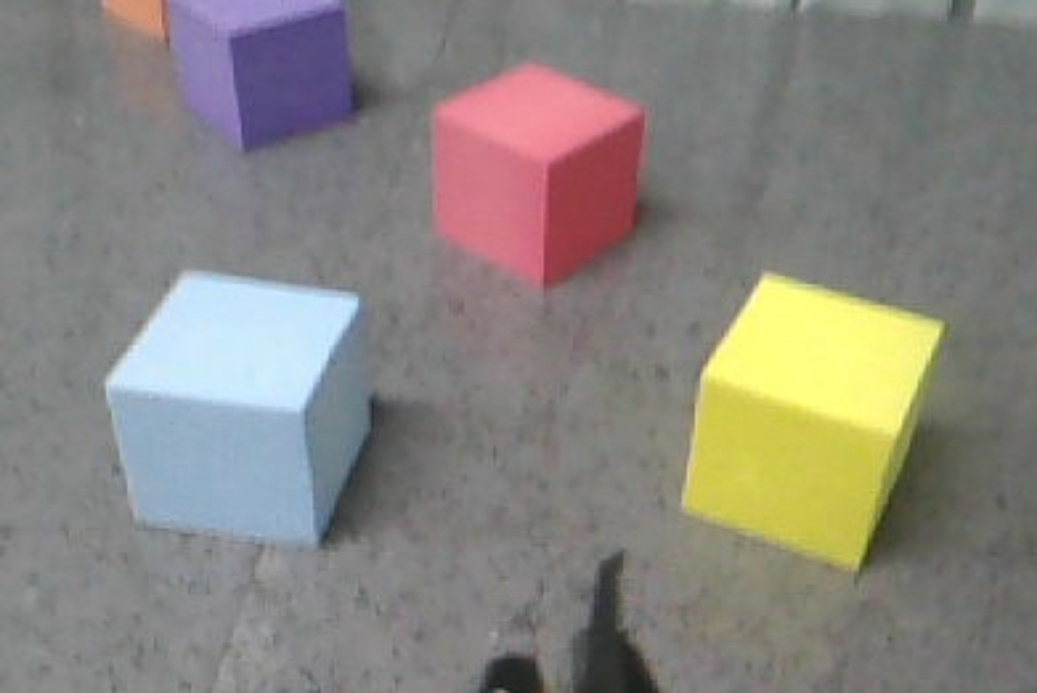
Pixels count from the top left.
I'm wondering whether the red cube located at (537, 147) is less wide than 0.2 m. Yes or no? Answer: yes
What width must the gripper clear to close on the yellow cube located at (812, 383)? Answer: 0.062 m
